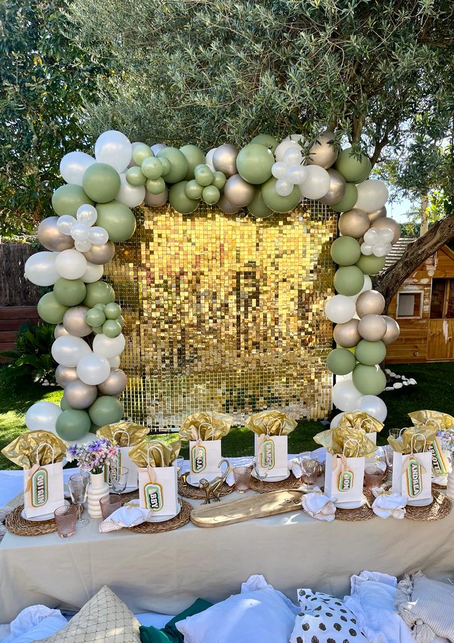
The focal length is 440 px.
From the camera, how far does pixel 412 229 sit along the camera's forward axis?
39.7 feet

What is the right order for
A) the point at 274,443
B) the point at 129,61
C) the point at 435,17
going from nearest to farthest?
1. the point at 274,443
2. the point at 435,17
3. the point at 129,61

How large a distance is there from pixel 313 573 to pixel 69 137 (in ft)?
18.9

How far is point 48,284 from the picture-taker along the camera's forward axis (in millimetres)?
3150

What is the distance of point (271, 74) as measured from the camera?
121 inches

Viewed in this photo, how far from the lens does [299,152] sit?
295 cm

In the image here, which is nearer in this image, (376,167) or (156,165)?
(156,165)

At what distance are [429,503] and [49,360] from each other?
4.95 metres

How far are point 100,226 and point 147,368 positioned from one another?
5.70 feet

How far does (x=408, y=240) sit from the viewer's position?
8672mm

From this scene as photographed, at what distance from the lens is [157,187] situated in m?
3.07

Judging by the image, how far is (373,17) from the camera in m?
2.75

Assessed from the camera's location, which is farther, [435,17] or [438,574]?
[435,17]

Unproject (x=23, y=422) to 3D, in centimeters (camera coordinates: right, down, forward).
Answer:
(-217, 108, 474)

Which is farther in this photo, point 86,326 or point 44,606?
point 86,326

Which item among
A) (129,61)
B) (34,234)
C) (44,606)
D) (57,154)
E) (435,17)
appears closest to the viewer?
(44,606)

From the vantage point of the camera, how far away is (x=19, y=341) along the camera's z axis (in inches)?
235

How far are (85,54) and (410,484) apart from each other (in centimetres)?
577

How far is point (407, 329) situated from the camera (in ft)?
25.4

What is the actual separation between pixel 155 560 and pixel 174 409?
264 cm

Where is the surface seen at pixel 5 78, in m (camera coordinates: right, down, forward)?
(-2.65, -2.92, 5.32)

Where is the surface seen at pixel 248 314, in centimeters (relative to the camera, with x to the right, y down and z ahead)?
(22, -7, 452)

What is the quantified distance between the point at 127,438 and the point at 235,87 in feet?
8.31
